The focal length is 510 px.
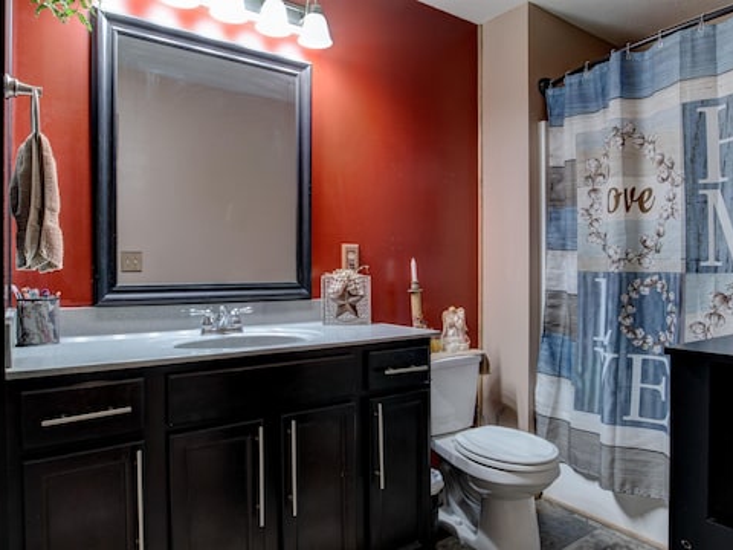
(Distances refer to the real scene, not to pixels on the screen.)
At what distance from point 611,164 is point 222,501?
1978mm

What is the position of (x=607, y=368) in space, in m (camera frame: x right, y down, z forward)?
(1.02, 0.40, 2.16)

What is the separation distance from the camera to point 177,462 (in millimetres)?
1380

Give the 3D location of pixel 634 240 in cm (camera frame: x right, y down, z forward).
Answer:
(112, -14, 212)

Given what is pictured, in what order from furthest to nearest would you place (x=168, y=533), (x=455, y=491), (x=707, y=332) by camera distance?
(x=455, y=491)
(x=707, y=332)
(x=168, y=533)

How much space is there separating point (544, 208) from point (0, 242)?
2.16m

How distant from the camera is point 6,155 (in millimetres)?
1281

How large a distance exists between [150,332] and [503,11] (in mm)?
2223

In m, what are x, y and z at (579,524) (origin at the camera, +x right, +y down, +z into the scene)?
(0.95, 1.11, 2.27)

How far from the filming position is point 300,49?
2152 millimetres

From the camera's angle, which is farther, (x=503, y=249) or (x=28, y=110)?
(x=503, y=249)

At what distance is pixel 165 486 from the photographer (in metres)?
1.36

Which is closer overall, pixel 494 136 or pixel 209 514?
pixel 209 514

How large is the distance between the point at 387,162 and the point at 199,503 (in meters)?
1.63

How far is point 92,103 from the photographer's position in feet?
5.61

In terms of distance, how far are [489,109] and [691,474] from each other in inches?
74.8

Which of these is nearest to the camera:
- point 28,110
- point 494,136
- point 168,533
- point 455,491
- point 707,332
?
point 168,533

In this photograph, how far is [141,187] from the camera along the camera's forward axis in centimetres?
179

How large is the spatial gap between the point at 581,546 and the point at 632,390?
2.20 ft

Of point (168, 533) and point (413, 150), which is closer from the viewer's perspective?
point (168, 533)

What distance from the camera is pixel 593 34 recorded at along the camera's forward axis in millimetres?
2762

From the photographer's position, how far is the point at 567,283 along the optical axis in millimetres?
2398

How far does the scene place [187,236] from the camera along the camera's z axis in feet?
6.17
